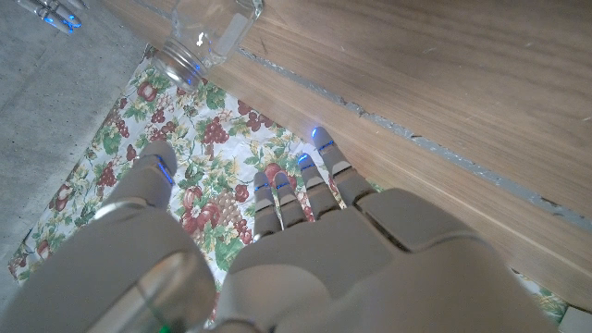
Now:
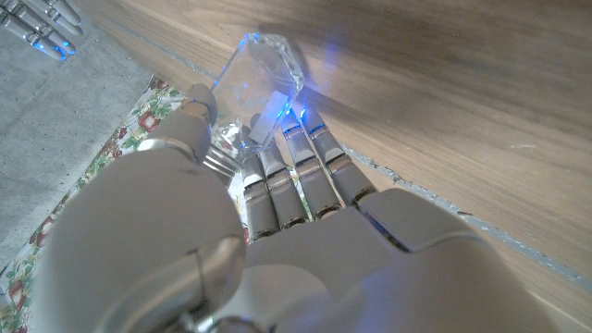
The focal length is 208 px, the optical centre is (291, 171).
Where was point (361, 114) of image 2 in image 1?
[322, 46]
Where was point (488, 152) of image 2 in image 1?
[413, 63]
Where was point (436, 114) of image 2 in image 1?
[371, 32]
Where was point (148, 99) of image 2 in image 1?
[145, 69]
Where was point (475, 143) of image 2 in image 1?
[403, 56]
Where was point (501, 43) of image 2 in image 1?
out of view
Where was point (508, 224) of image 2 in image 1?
[445, 138]
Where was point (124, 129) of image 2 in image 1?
[124, 100]
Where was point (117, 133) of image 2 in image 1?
[118, 104]
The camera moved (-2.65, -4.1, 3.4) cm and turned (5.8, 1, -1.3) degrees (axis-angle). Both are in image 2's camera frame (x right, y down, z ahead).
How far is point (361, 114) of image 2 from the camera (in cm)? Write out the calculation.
Match in image 1: (322, 46)
Lens distortion: small, but non-square pixels can throw off triangulation
Depth by eye ≈ 15.7 cm
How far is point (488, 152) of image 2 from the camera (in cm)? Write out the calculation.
Match in image 1: (413, 63)
Lens distortion: small, but non-square pixels can throw off triangulation
Depth by eye ≈ 11.3 cm
